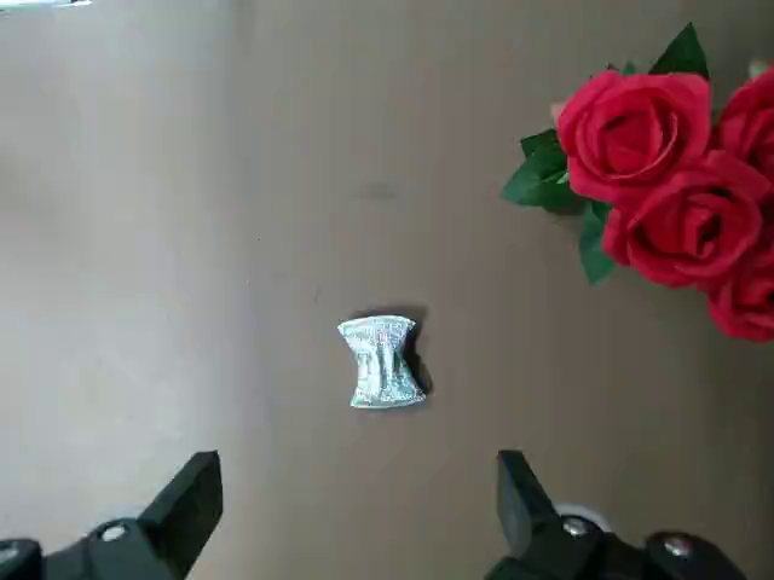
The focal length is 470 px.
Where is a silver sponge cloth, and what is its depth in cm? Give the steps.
Position in the image: (381, 360)
Opposite edges: (374, 317), (388, 407)
Apparent span = √((388 - 374)² + (407 - 317)²) = 91 px
Real span ≈ 11.7 cm
Distance = focal length · real span / apparent span = 470 · 11.7 / 91 = 60.4 cm
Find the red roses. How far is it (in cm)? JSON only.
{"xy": [677, 181], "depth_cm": 21.6}
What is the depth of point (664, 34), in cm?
54.1
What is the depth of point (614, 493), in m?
0.609
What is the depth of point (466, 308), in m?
0.587
